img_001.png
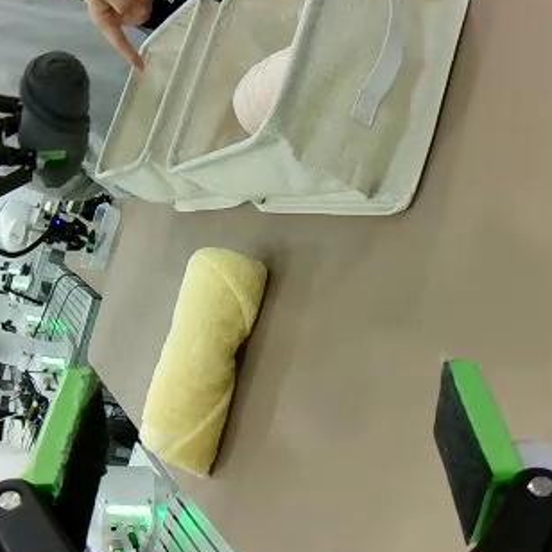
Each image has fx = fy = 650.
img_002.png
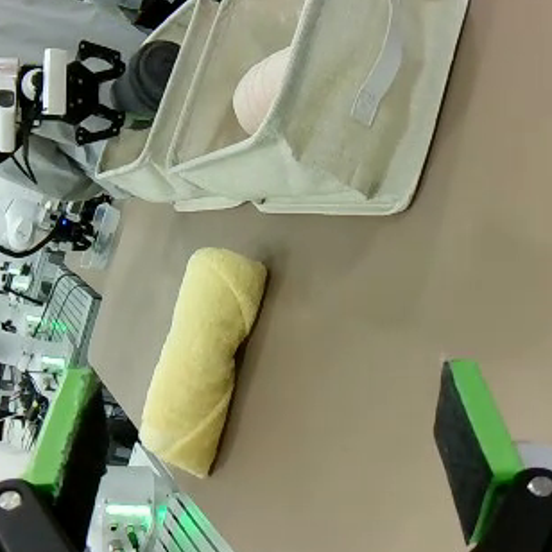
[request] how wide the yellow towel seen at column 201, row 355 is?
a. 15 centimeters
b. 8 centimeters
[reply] b
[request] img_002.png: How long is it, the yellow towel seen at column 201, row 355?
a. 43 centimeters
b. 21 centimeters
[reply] b
